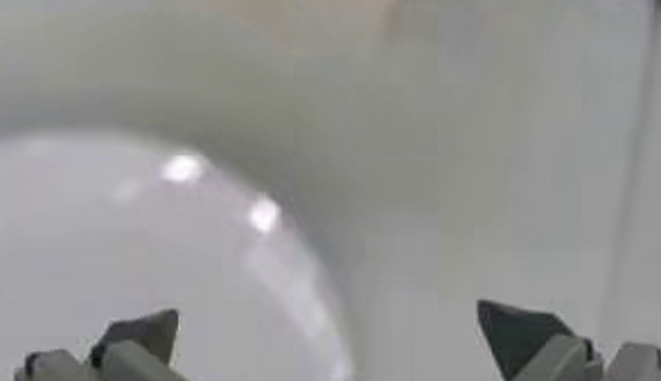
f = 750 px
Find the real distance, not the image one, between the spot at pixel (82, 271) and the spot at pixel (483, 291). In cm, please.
26.1 cm
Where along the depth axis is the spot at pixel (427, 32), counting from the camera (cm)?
49.1 cm
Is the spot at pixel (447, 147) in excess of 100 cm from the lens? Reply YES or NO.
NO
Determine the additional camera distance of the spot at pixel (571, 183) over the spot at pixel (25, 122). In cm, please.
13.9 cm
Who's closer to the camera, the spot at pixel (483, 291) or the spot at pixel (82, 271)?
the spot at pixel (82, 271)
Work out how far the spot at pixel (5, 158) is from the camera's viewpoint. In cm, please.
37.0 cm
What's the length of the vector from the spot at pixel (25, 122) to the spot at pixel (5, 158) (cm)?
3.3 cm
